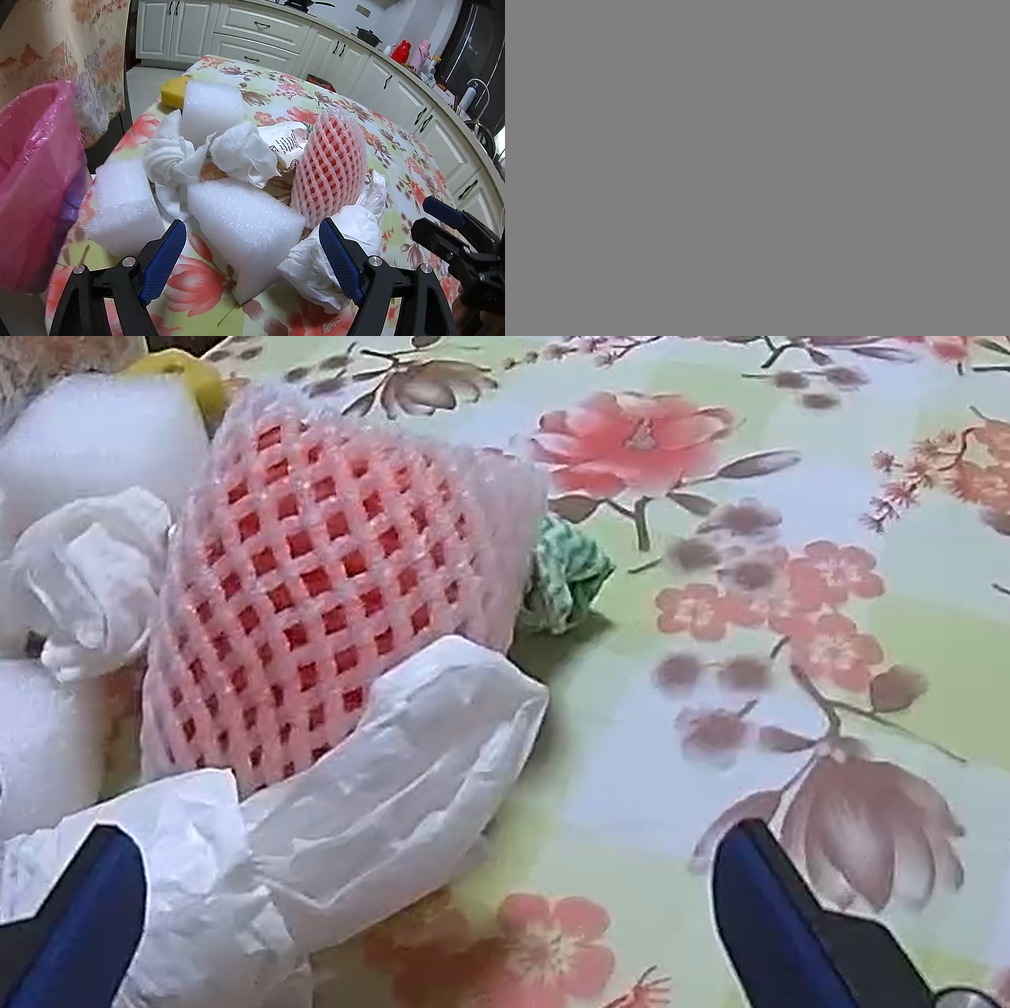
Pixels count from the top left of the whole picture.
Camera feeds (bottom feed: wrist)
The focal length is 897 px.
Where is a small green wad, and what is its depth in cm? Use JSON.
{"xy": [568, 584], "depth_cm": 25.0}
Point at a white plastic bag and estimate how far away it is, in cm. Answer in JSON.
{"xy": [290, 859], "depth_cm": 15.0}
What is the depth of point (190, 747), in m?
0.188
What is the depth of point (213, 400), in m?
0.365
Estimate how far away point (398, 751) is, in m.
0.155
